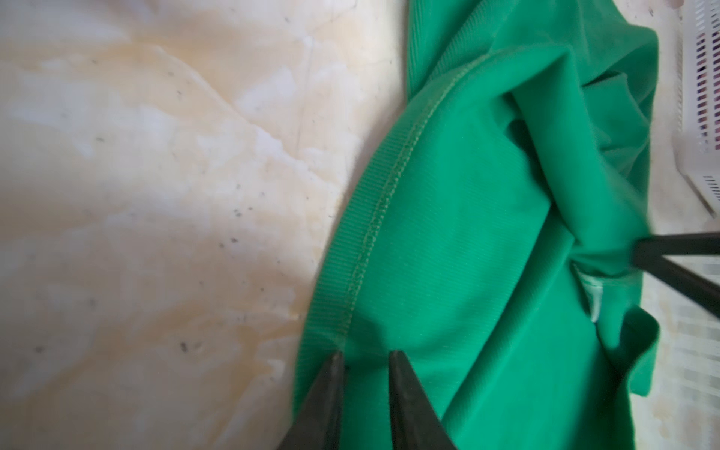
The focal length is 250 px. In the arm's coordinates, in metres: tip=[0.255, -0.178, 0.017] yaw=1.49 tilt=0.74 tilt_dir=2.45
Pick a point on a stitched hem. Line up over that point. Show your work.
Stitched hem: at (374, 218)
Where the gripper would land: (363, 369)
Offset right in the picture ≈ 0.002 m
Offset up in the picture ≈ 0.052 m
Picture right, in the arm's axes = (cos(yaw), sin(yaw)) = (cos(1.49), sin(1.49)) = (0.081, 0.997)
Picture up, in the arm's axes = (-sin(yaw), cos(yaw)) = (-0.997, 0.081)
Move = offset right × picture right + offset up × picture up = 0.002 × (0.081, 0.997) + 0.052 × (-0.997, 0.081) = (-0.052, 0.006) m
New position = tip + move = (0.255, -0.178) + (-0.052, 0.006) = (0.203, -0.172) m
Length of the move = √((-0.052)² + 0.006²) = 0.052 m
Already lined up (within 0.02 m)? 0.052 ≥ 0.02, so no
